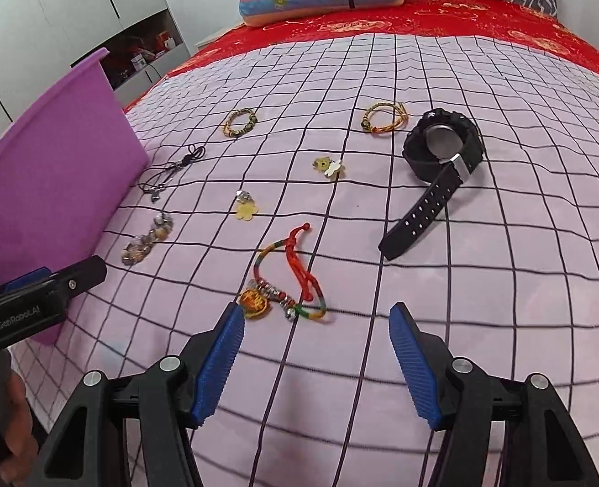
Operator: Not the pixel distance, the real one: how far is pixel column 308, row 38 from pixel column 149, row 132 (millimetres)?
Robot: My estimate is 464 millimetres.
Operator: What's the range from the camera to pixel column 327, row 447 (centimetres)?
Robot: The depth is 12.3 centimetres.
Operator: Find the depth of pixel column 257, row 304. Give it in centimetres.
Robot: Depth: 17.6 centimetres.
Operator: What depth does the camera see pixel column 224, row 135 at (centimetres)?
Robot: The camera is 34.0 centimetres from pixel column 224, row 135.
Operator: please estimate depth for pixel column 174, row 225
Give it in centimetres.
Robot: It's 26.3 centimetres away.
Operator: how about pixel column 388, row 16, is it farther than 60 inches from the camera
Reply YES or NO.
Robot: NO
